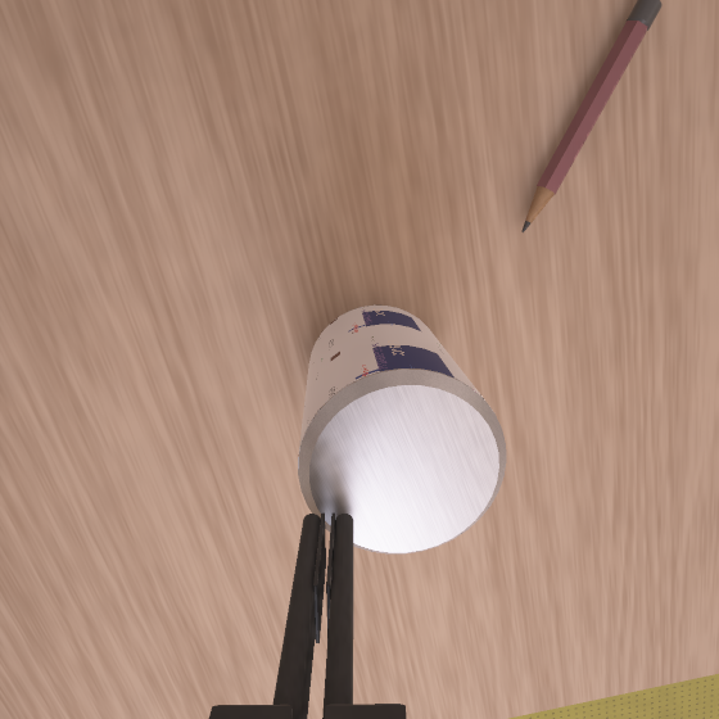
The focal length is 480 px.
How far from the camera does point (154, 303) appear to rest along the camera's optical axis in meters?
0.251

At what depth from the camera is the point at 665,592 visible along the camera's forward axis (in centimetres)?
33.6

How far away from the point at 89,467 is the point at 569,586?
1.043ft

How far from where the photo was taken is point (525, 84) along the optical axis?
22.9 centimetres

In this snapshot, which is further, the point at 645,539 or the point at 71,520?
the point at 645,539

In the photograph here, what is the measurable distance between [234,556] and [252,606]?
0.042 metres

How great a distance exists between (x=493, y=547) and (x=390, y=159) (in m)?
0.245

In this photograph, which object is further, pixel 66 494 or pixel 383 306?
pixel 66 494

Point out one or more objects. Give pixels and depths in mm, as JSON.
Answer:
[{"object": "can", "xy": [396, 434], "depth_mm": 160}, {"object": "pencil", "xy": [593, 104], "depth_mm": 224}]

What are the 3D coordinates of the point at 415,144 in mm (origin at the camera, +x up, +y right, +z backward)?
(105, 27, -234)

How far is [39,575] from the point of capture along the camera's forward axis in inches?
11.78

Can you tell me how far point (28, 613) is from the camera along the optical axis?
0.308 meters

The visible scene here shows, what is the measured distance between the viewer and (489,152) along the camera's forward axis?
238 millimetres

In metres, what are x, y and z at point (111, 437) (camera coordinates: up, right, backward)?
(-0.044, -0.141, -0.273)

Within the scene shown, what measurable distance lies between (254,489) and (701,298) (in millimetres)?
279

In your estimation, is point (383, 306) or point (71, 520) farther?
point (71, 520)

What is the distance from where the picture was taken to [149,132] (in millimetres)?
226

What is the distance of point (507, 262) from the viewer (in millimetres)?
256
